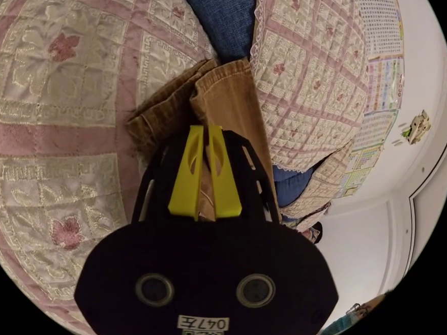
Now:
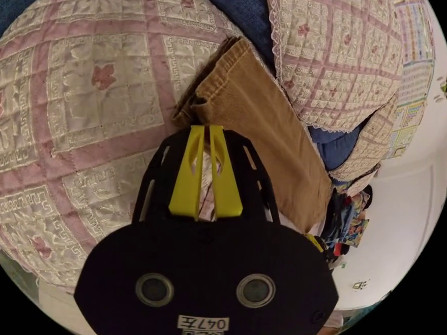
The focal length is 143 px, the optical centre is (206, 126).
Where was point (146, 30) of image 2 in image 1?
[129, 19]
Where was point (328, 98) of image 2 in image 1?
[288, 138]
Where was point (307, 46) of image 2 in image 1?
[278, 85]
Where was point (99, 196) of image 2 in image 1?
[16, 200]
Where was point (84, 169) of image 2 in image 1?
[5, 154]
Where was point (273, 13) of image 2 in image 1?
[256, 46]
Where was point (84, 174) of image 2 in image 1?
[4, 162]
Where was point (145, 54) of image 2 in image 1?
[118, 41]
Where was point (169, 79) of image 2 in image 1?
[135, 77]
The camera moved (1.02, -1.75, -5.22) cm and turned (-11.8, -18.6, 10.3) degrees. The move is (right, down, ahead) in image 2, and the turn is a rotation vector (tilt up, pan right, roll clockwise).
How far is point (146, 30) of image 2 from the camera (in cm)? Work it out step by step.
Same point in image 1: (129, 19)
Lens distortion: too large to triangulate
Estimated depth ≈ 26.9 cm
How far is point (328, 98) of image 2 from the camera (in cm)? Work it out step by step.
Same point in image 1: (288, 138)
Lens distortion: too large to triangulate
Estimated depth ≈ 55.5 cm
